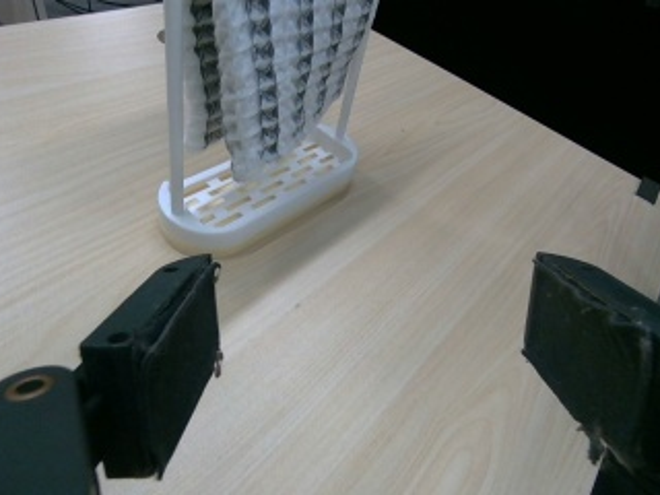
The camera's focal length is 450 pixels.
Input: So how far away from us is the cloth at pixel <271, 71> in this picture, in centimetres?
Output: 21.1 cm.
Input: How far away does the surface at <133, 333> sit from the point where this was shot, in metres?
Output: 0.066 m.
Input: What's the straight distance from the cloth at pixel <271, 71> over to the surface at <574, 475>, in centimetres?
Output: 26.5 cm.
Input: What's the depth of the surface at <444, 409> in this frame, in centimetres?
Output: 25.2 cm.
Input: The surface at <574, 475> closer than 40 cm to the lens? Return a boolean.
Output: True
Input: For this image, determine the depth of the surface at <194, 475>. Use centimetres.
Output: 20.4 cm.
